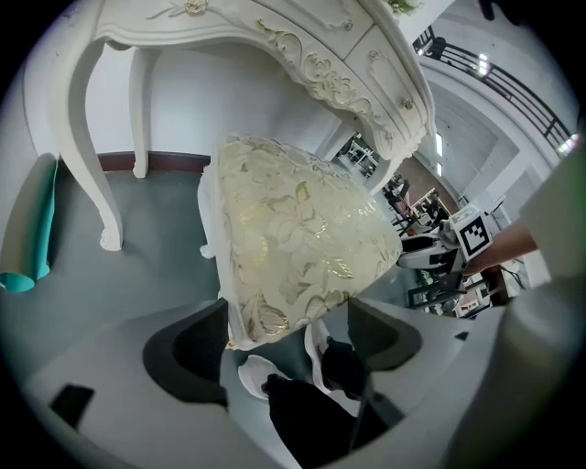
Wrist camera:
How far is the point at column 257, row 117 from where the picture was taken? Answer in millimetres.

It's 517 mm away.

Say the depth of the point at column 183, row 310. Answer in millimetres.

It's roughly 62 mm from the lens.

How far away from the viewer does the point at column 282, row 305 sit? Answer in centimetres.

Maybe 8.7 cm.

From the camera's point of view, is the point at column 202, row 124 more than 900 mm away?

no

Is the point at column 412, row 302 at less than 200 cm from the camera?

yes

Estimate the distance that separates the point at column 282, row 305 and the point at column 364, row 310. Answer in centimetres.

My estimate is 5.5 cm.

